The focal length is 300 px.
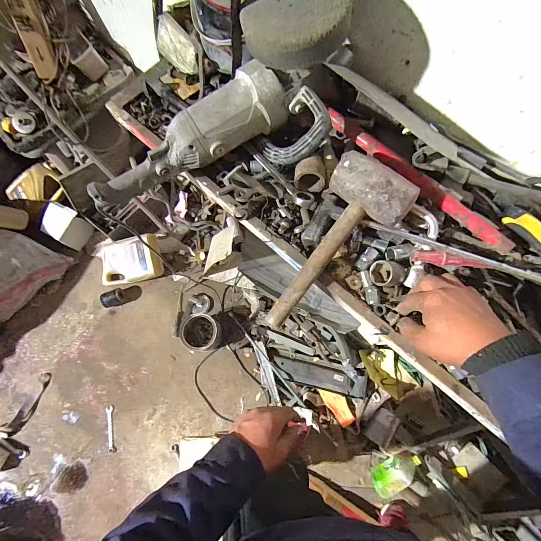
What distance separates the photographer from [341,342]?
3.995 ft

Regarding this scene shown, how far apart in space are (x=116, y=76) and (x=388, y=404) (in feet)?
5.764

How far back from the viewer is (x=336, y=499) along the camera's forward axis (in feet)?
3.799

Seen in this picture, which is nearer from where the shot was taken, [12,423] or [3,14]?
[3,14]

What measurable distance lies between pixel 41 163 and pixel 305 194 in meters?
1.540

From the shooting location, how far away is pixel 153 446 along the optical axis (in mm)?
1266

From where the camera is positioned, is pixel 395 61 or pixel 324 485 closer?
pixel 395 61

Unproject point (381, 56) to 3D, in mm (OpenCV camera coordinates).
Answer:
(194, -375, 517)

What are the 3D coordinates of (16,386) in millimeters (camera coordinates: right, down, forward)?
(-1138, 520, 1321)

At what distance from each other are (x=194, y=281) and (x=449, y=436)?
1.295 metres

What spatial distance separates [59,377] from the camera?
134.0 centimetres

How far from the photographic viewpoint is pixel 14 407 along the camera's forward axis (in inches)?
51.61

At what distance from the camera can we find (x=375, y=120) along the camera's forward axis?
518mm

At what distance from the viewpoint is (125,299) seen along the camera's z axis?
1.422 metres

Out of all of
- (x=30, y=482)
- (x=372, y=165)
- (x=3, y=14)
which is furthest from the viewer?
(x=30, y=482)

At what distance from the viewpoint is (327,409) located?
127.1 centimetres

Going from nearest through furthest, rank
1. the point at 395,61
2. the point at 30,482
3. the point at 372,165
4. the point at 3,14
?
the point at 372,165, the point at 395,61, the point at 3,14, the point at 30,482

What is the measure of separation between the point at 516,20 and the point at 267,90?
32.3cm

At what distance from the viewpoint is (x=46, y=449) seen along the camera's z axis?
1.247m

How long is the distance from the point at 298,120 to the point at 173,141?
0.773 feet

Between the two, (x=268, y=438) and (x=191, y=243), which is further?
(x=191, y=243)

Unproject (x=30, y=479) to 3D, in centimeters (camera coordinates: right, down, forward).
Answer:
(-99.9, 87.0, 122.7)

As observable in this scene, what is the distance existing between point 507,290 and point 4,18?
1.782 meters
